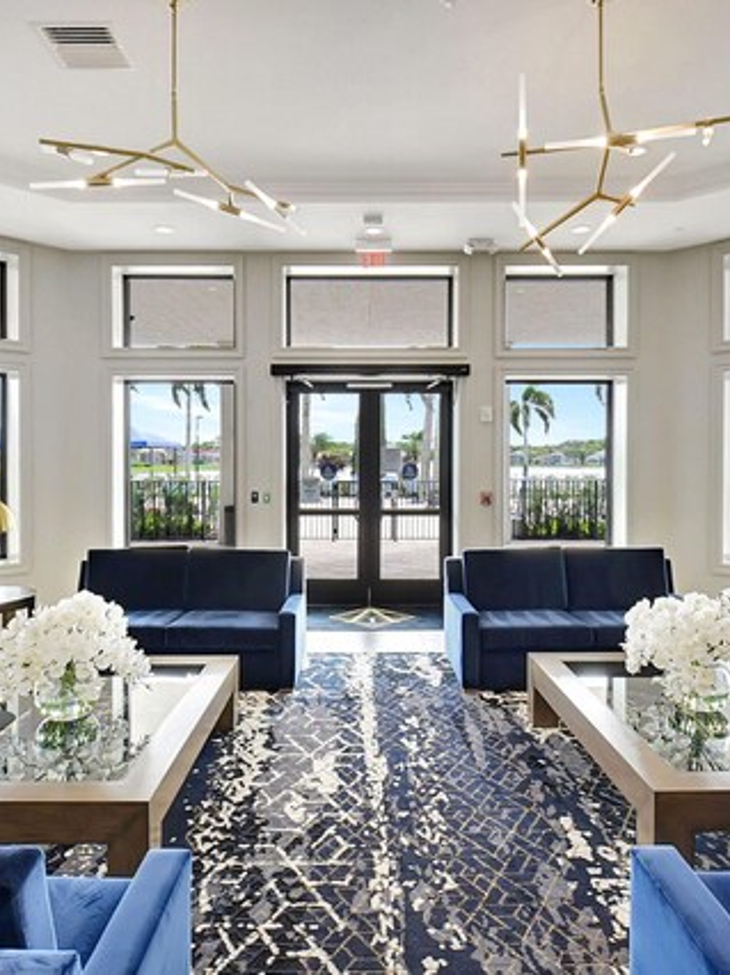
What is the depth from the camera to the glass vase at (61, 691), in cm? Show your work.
Opposite edges: (33, 691), (96, 691)
Real span across the line of sight ≈ 24.3 cm
Apparent span = 96 − 33 = 63 px
Focal length ≈ 710 px
Distance from the camera = focal length × real span ÷ apparent span = 710 × 24.3 ÷ 63 = 273.9 cm
